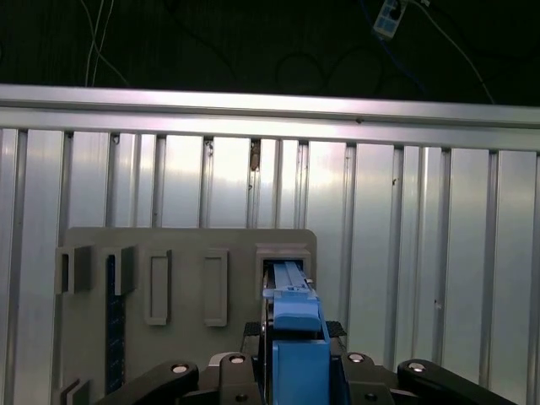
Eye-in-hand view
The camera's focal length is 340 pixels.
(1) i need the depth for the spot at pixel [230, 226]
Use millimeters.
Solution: Roughly 278mm from the viewpoint.
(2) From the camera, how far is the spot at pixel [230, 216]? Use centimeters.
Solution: It's about 27.9cm away.
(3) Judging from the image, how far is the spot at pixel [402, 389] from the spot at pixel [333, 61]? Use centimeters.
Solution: Close to 115.0cm.
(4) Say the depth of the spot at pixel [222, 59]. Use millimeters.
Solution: I'd say 1114mm.
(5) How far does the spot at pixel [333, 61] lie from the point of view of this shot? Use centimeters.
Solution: I'd say 110.5cm.
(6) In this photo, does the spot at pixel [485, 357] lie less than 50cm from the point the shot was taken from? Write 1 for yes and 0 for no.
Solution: 1
